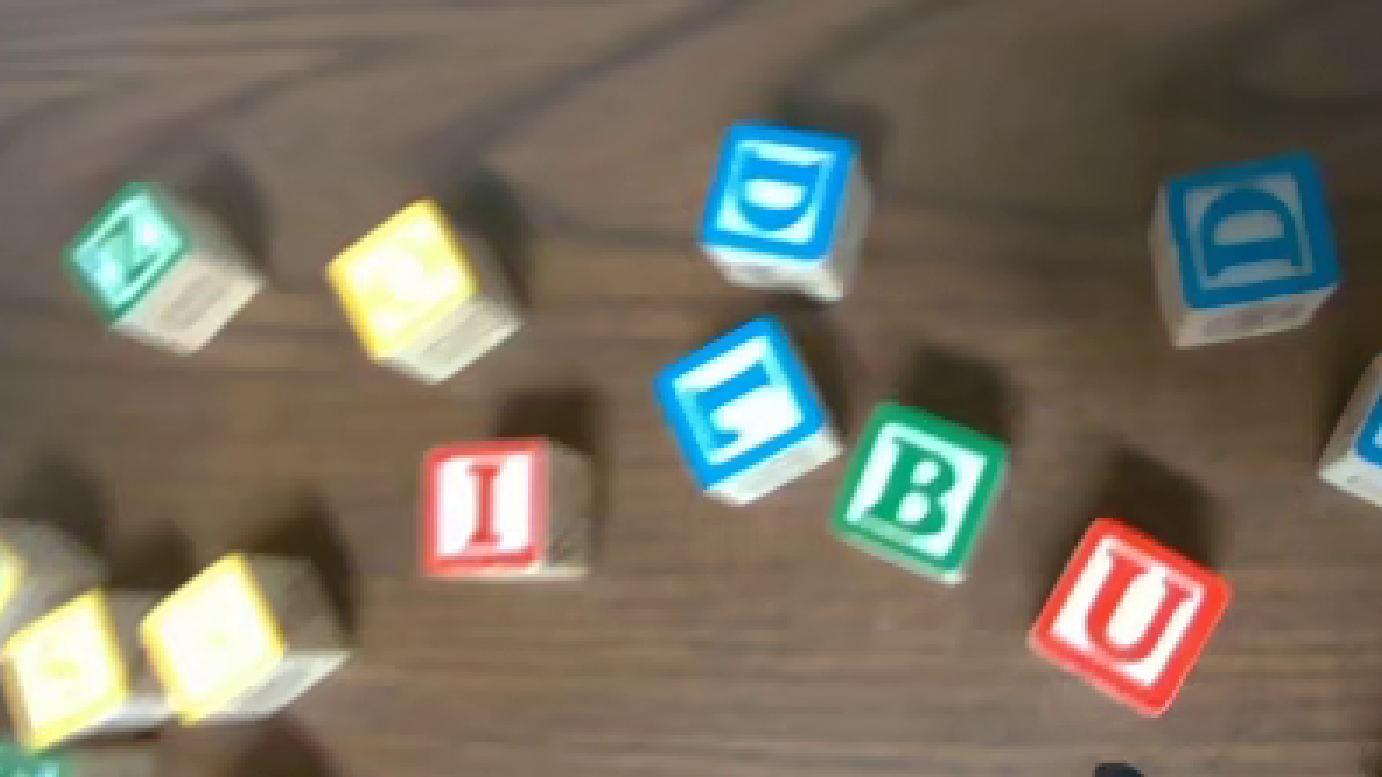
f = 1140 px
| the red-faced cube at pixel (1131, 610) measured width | 3.0 centimetres |
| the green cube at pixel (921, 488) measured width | 3.0 centimetres |
